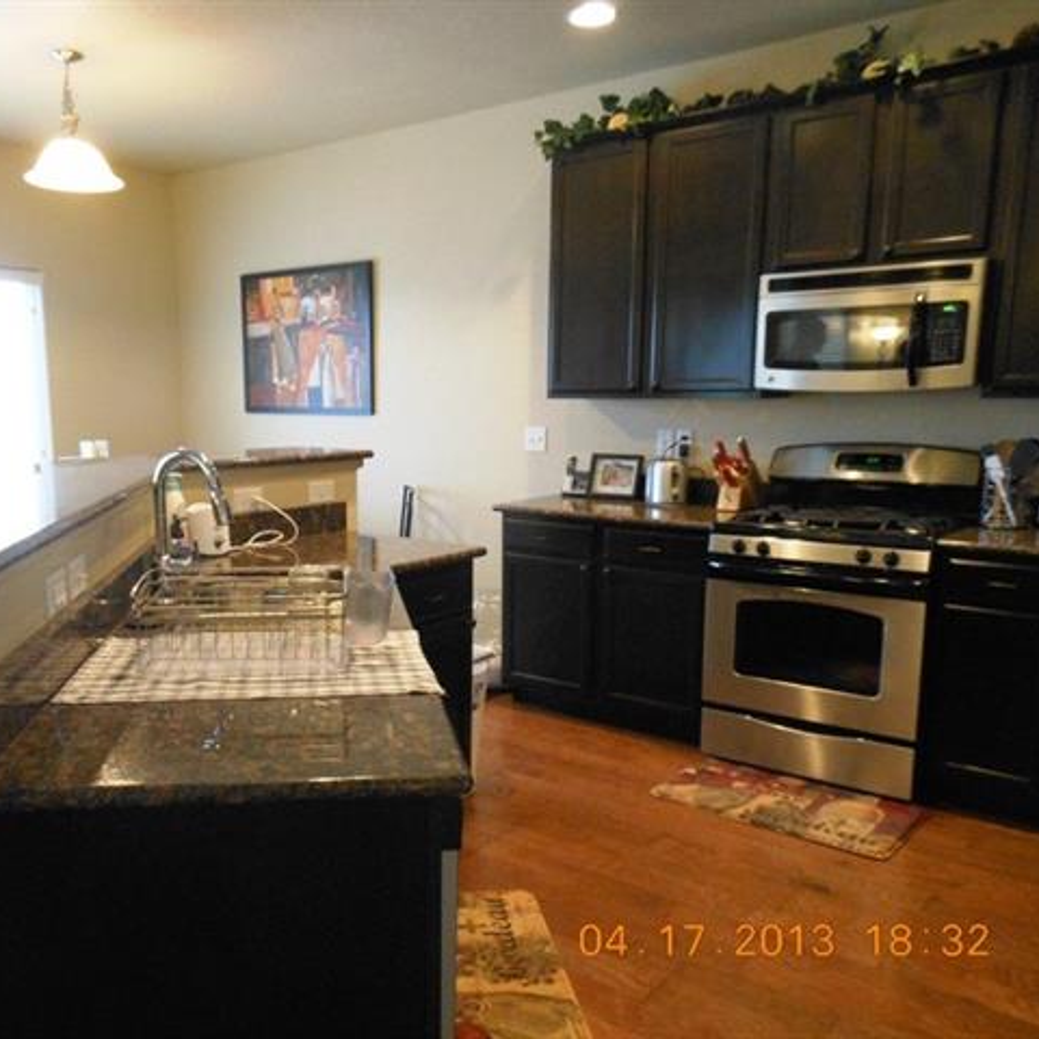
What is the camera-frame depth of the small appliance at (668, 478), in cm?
439.1
